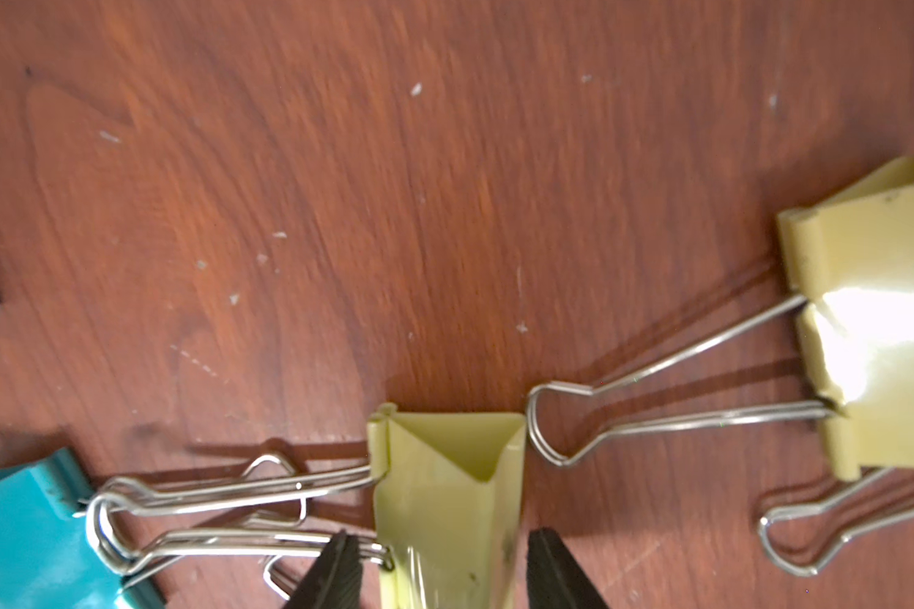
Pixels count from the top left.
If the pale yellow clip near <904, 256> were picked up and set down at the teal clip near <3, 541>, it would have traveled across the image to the left.
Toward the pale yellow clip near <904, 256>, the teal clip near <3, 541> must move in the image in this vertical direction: up.
